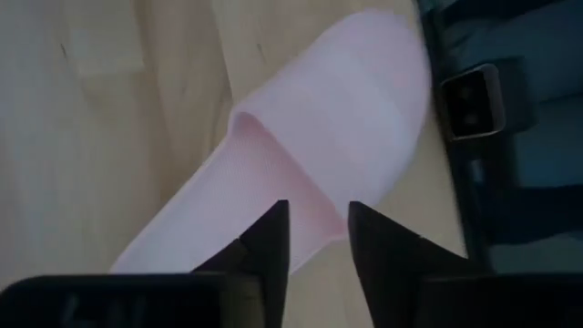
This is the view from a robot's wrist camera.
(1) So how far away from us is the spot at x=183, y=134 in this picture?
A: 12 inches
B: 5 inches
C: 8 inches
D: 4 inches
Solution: C
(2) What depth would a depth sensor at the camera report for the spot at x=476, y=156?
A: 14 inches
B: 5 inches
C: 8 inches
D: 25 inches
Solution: C
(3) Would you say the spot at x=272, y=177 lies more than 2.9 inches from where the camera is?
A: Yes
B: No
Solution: A
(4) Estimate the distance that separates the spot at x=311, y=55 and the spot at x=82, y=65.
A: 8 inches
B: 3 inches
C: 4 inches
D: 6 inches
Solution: D
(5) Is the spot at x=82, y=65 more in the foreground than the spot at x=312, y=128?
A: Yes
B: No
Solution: B
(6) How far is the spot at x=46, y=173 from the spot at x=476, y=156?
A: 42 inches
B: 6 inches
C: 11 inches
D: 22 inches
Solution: C
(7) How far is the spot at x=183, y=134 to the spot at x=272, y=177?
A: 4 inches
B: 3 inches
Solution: B
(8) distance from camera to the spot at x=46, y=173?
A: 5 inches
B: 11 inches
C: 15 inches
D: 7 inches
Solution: D
